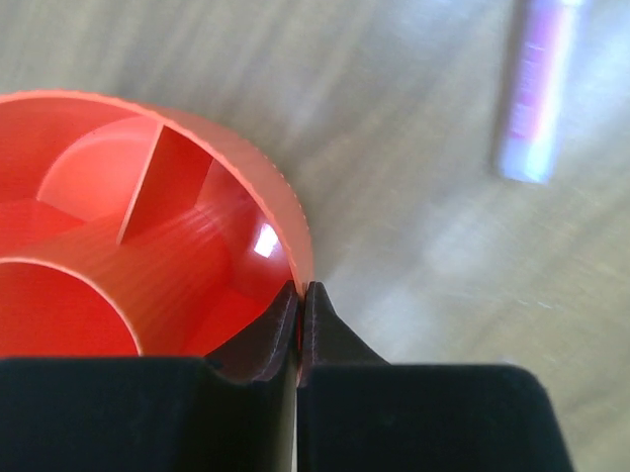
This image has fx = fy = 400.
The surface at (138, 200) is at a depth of 14.1 centimetres.
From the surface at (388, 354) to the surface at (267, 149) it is 13.8 centimetres.
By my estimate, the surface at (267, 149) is 20.6 centimetres from the camera.
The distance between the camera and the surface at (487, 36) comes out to 18.1 centimetres.
